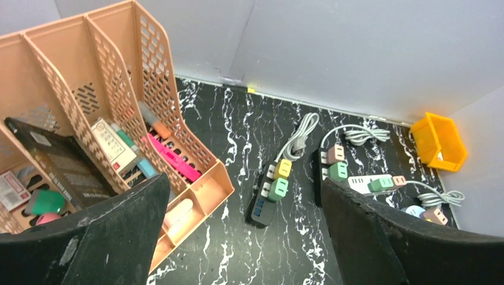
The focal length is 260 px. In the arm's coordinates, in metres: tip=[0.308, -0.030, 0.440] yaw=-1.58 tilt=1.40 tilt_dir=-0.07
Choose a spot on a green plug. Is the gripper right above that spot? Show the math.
Green plug: at (277, 193)
Where the gripper would land: (175, 254)
Gap right in the image ≈ 0.189 m
Gap up in the image ≈ 0.120 m
Image right, in the arm's axes = (cos(yaw), sin(yaw)) = (cos(-1.58), sin(-1.58)) = (-0.009, -1.000)
Image up, in the arm's axes = (-sin(yaw), cos(yaw)) = (1.000, -0.009)
Move = gap right · image right + gap up · image up = 0.189 · (-0.009, -1.000) + 0.120 · (1.000, -0.009) = (0.118, -0.190) m
Goal = tip + move = (0.308, -0.030) + (0.118, -0.190) = (0.426, -0.220) m
Distance to move = √(0.118² + (-0.190)²) = 0.224 m
Lined up (within 0.02 m)? 0.224 ≥ 0.02, so no
